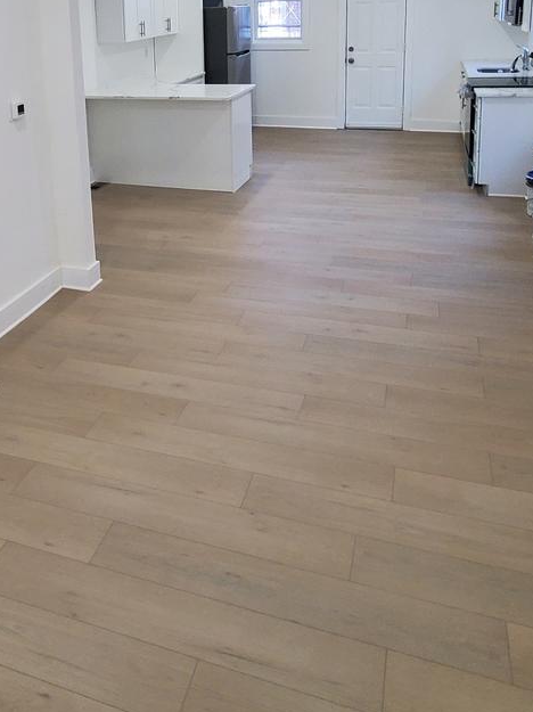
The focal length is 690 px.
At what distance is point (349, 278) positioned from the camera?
4374 mm

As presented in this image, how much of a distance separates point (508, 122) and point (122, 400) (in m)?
4.12

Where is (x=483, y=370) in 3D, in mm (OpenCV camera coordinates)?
(943, -4, 3447)

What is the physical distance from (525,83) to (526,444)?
13.5 feet

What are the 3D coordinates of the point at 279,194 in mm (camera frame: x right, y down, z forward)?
(106, -1438, 5954)

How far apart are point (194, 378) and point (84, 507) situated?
35.6 inches

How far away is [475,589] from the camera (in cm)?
237

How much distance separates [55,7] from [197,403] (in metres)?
2.23

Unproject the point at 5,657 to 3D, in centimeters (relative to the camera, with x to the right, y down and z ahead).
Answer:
(-71, 75, 205)

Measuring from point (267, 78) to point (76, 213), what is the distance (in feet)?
17.6

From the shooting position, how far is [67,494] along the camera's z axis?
2594 mm

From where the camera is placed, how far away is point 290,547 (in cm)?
246

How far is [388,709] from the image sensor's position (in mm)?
2036

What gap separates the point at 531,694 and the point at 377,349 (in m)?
1.71

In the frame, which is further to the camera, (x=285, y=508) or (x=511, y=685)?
(x=285, y=508)

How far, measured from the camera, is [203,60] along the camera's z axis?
718 cm

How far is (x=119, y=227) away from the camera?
5154mm

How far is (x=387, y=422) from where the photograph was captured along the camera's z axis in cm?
307

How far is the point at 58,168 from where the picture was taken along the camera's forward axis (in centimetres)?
382
